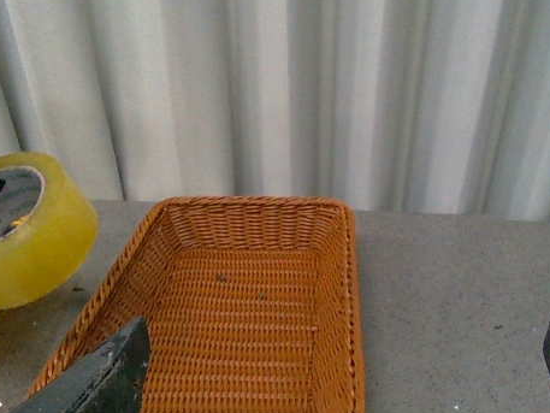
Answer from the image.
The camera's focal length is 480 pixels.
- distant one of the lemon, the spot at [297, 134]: Not in this picture.
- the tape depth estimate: 322 mm.
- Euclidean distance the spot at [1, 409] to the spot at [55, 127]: 403 mm.
